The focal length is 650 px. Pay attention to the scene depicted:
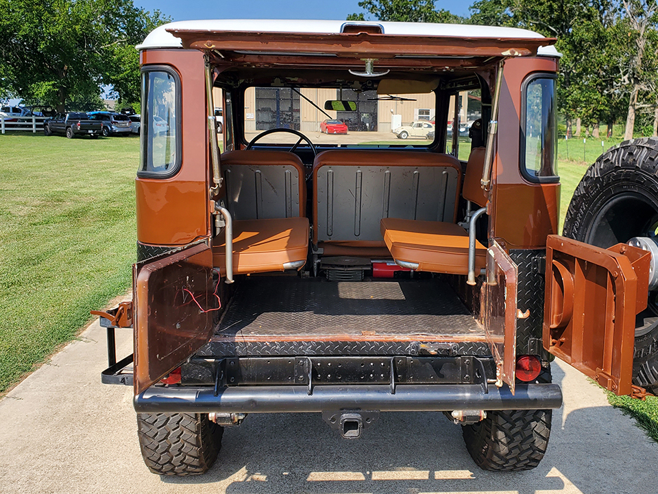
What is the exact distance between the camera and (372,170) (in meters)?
4.40

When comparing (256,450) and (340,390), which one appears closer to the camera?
(340,390)

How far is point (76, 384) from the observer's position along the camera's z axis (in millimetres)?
4967

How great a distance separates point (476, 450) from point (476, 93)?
8.57 feet

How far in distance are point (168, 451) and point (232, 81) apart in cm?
294

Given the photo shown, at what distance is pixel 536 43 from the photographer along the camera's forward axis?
285 cm

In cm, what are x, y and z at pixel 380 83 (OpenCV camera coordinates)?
(38, -120, 475)

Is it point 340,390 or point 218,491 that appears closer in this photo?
point 340,390

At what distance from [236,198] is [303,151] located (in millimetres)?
1452

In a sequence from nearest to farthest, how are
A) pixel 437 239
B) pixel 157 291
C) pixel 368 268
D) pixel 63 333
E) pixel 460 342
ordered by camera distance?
pixel 157 291 → pixel 460 342 → pixel 437 239 → pixel 368 268 → pixel 63 333

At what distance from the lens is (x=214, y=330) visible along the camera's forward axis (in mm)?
3332

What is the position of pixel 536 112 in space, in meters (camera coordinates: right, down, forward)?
(1.05, -0.68, 3.22)

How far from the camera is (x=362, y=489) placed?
3576 millimetres

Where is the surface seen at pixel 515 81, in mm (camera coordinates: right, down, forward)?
(911, -810, 3135)

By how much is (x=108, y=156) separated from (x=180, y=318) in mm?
24892

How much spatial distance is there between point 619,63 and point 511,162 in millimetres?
32577

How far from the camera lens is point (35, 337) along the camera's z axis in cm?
591

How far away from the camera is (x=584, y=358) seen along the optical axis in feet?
9.08

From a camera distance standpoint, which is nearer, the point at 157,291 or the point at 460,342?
the point at 157,291

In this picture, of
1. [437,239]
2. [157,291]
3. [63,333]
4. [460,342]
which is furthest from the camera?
[63,333]

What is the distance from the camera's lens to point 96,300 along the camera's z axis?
23.5 feet

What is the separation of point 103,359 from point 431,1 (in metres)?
48.7

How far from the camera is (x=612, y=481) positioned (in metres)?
3.59
